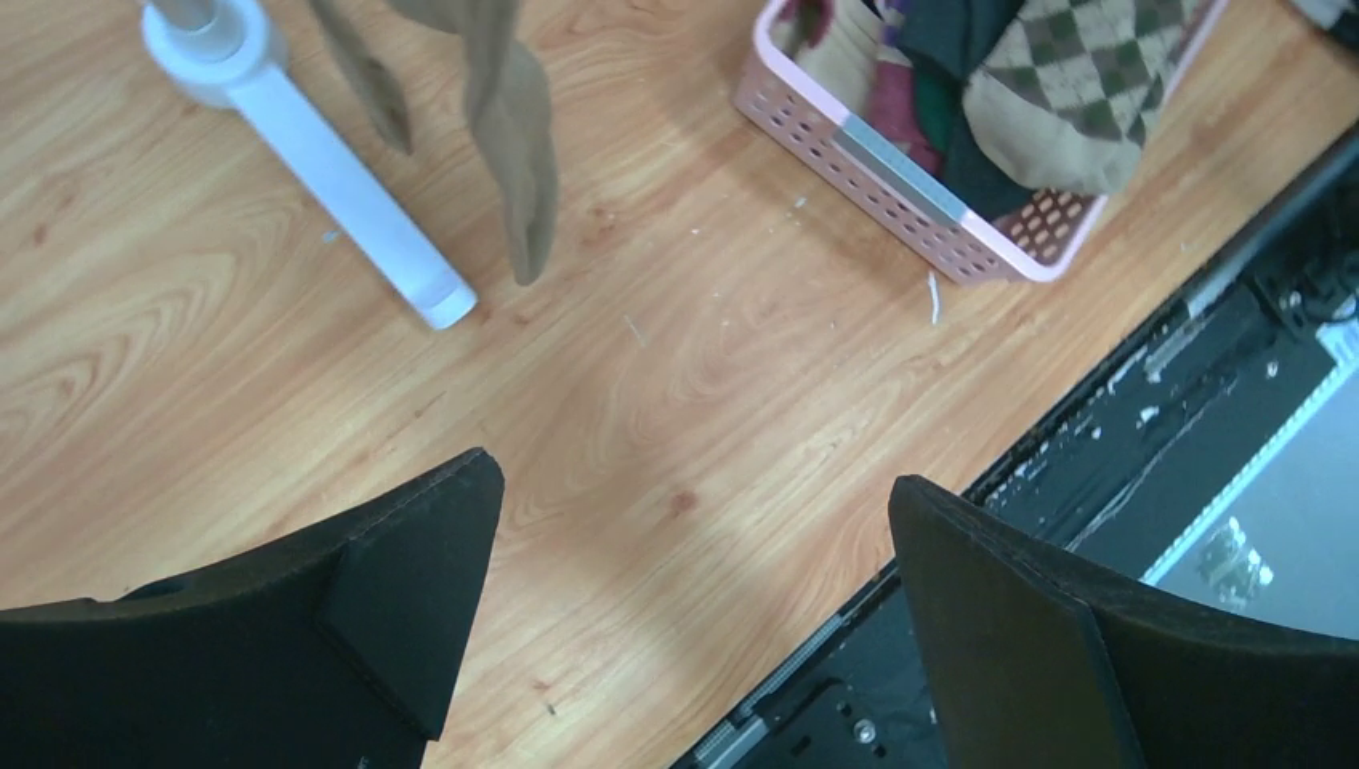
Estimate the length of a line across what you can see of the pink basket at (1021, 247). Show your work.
Physical size ≈ 20.4 cm
Edges: (746, 64), (1069, 263)
Apparent size = √((1069 - 746)² + (263 - 64)²) = 379 px
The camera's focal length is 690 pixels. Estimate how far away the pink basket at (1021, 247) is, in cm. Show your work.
Distance from the camera = focal length × physical size / apparent size = 690 × 20.4 / 379 = 37.1 cm
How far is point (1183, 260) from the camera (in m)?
0.489
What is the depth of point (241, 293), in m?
0.365
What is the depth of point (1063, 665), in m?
0.078
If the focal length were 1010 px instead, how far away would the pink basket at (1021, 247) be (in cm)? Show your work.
Distance from the camera = focal length × physical size / apparent size = 1010 × 20.4 / 379 = 54.4 cm
